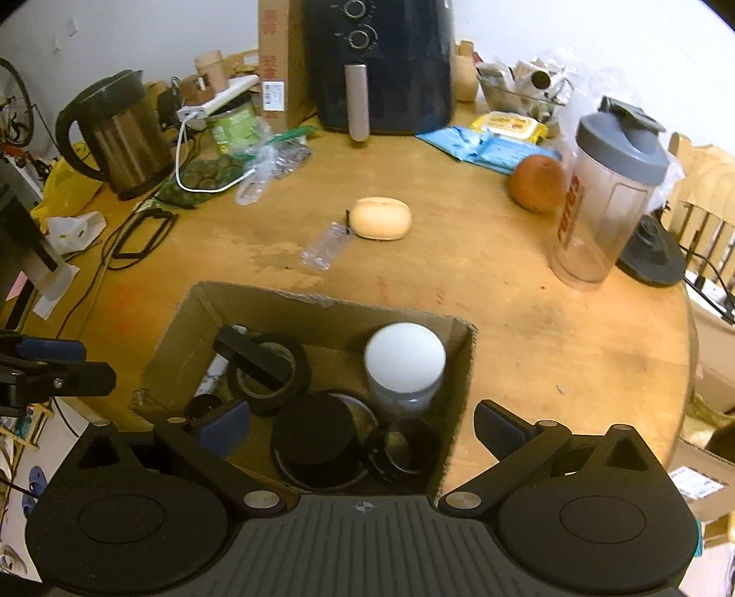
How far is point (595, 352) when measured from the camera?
278 mm

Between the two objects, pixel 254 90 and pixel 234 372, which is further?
pixel 254 90

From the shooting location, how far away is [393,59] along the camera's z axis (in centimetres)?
42.6

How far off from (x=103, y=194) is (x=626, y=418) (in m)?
1.036

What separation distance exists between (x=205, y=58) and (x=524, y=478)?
0.660 meters

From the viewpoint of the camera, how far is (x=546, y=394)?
262mm

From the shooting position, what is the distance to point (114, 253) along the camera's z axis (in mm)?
450

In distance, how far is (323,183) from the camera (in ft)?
1.572

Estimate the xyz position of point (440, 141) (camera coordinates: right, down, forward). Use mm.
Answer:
(126, -291, 503)

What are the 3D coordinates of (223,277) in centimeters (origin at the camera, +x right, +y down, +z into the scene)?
(-16.7, -5.0, 38.4)

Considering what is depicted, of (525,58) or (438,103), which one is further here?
(525,58)

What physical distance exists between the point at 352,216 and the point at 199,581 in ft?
1.202

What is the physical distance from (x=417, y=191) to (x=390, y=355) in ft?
0.984

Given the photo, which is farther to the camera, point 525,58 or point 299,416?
point 525,58

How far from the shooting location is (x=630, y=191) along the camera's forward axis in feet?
0.681

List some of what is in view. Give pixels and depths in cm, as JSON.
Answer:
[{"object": "open brown cardboard box", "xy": [321, 316], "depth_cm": 26.9}]

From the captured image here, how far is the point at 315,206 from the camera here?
444 mm

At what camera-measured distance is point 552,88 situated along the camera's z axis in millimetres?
407
